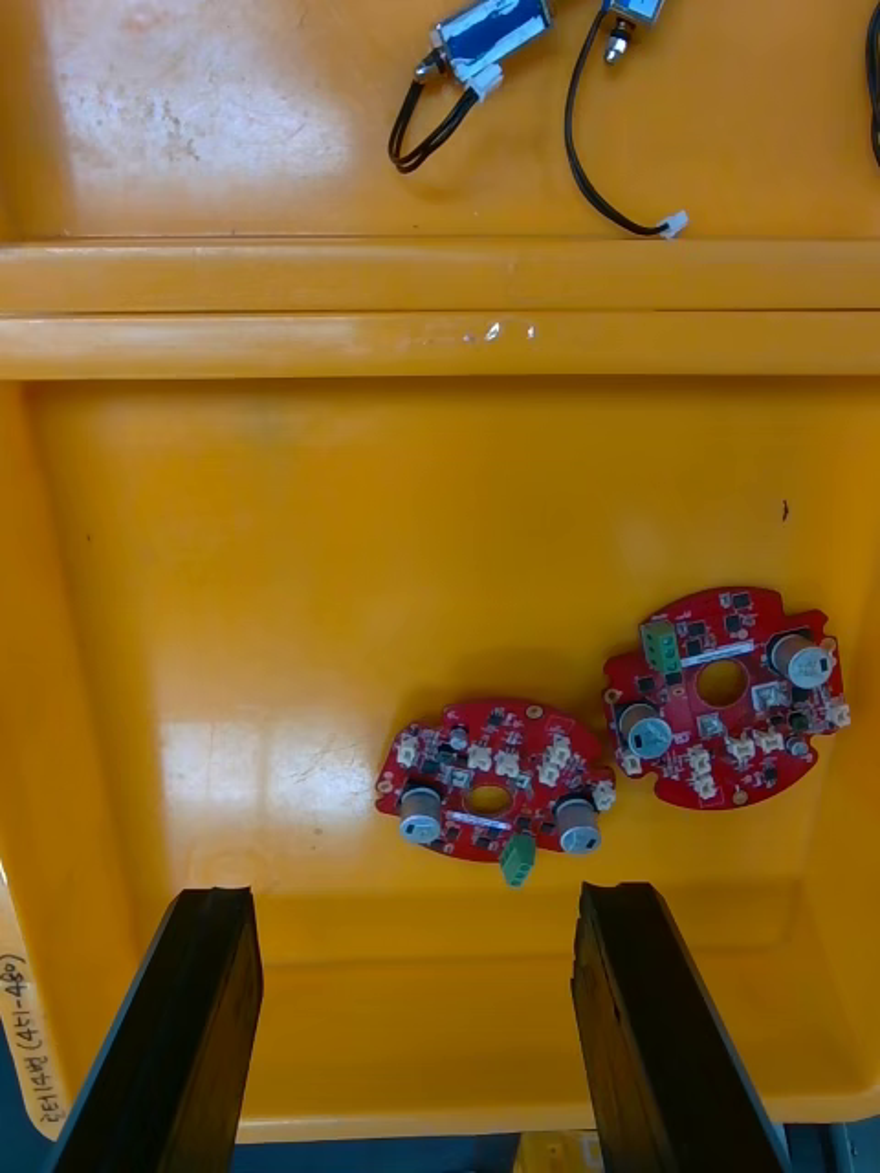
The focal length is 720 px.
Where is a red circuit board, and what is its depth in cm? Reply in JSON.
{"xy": [765, 735], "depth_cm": 27.6}
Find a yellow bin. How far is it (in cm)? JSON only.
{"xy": [264, 449], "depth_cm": 24.5}
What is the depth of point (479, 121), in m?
0.213
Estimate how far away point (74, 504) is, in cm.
25.0
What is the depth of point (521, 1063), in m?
0.294
